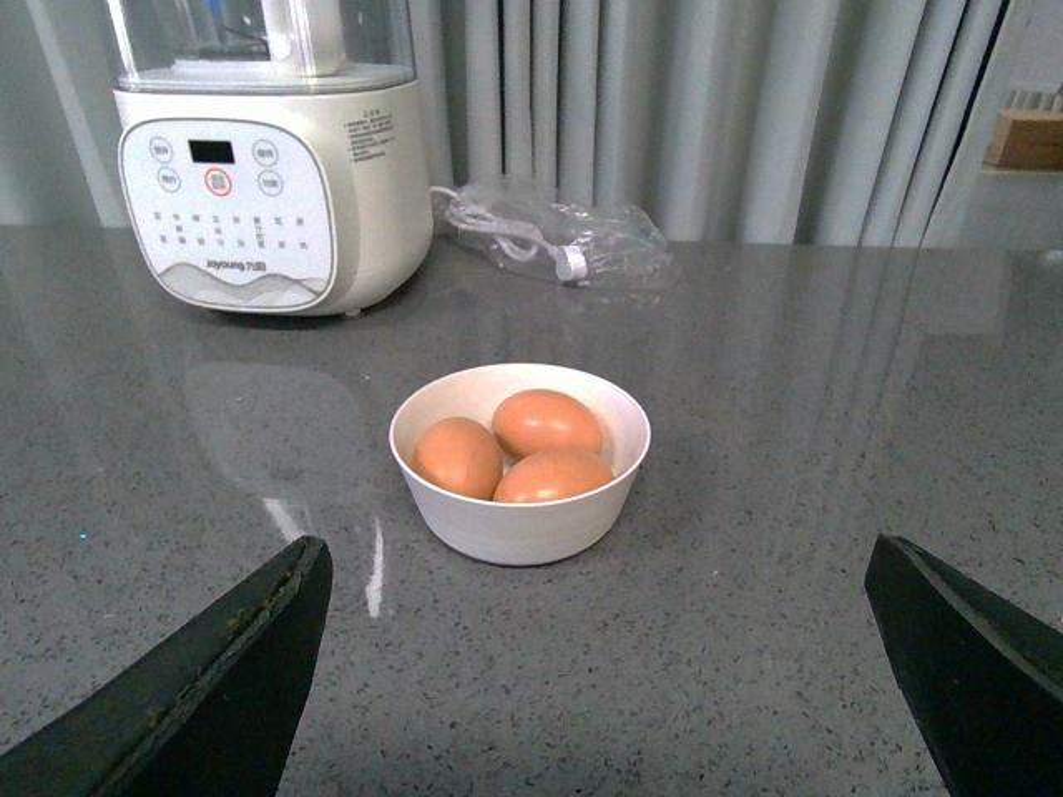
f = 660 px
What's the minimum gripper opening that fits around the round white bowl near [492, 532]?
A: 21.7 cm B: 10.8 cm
B
